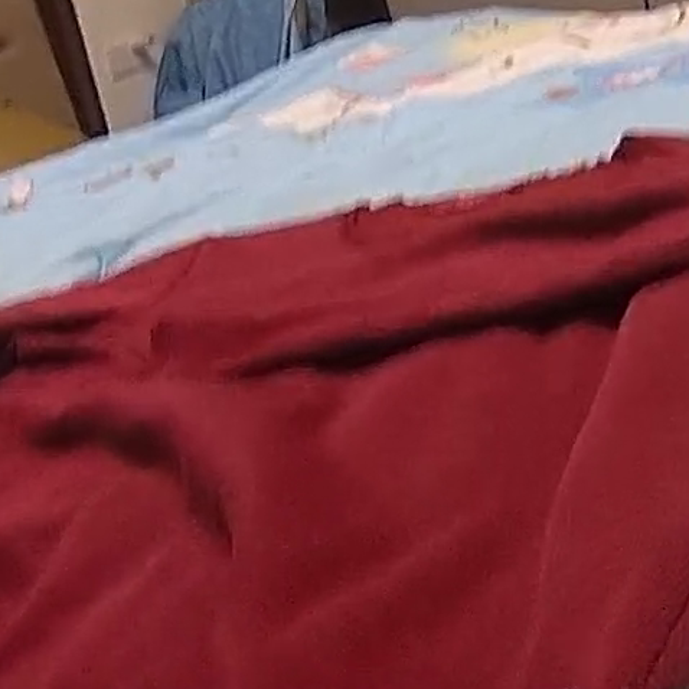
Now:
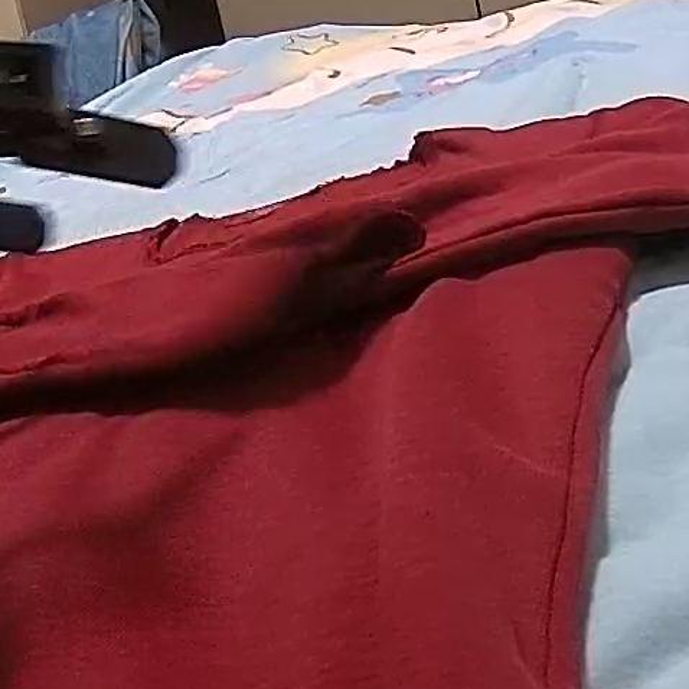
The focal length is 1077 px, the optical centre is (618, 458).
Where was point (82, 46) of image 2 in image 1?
[247, 18]
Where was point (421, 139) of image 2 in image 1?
[627, 140]
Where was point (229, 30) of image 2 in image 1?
[396, 10]
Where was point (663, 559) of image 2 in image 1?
out of view
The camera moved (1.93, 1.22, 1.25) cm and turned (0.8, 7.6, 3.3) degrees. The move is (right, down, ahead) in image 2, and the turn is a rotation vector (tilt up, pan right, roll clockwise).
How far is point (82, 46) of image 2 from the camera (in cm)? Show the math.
In image 1: (247, 18)
Lens distortion: too large to triangulate
Depth ~ 258.7 cm
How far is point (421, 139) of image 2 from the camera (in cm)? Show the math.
In image 1: (627, 140)
Lens distortion: too large to triangulate
Depth ~ 57.8 cm
